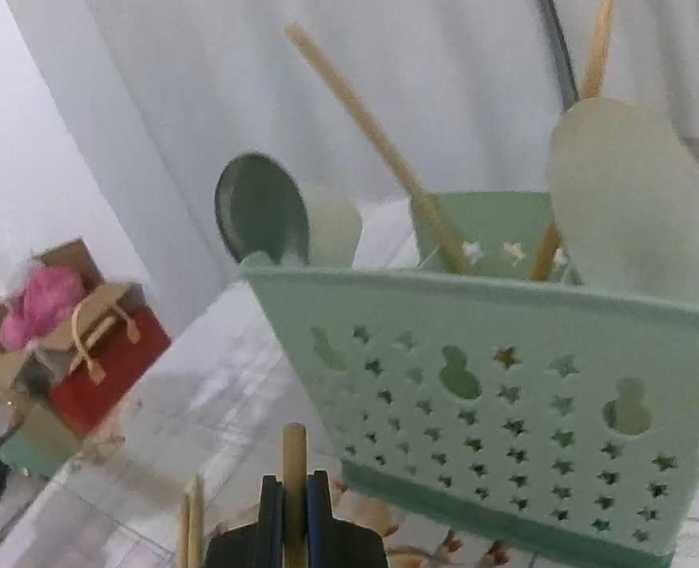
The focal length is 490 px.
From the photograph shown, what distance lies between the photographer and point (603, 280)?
0.150 meters

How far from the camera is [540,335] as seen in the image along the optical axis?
130 millimetres

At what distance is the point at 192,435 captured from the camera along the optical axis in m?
0.335

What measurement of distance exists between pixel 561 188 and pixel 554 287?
0.160ft

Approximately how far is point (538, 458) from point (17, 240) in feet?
5.173

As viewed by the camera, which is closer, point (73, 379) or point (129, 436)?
point (129, 436)

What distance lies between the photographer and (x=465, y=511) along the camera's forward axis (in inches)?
8.06

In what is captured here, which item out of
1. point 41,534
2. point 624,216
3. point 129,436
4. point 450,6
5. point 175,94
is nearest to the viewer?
point 624,216

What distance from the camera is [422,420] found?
0.610ft

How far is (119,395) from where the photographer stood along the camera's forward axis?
3.583 ft

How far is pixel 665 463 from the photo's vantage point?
0.410 feet

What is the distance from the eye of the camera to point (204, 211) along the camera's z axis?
1.256 meters

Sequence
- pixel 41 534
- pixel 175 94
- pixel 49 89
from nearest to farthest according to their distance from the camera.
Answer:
pixel 41 534, pixel 49 89, pixel 175 94

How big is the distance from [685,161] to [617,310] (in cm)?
4.6

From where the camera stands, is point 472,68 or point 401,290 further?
point 472,68

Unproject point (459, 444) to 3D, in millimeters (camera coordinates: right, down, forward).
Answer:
(44, 61, 181)

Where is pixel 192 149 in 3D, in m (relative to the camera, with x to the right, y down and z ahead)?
(-0.379, -0.345, 1.156)

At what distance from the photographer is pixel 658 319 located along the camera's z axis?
0.103m

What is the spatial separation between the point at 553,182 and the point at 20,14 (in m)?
1.216

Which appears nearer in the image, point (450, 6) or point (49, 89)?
point (450, 6)

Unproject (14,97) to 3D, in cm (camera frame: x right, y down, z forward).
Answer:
(-79.6, -50.9, 95.5)

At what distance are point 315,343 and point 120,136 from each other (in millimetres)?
1119

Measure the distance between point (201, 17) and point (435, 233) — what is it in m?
0.990
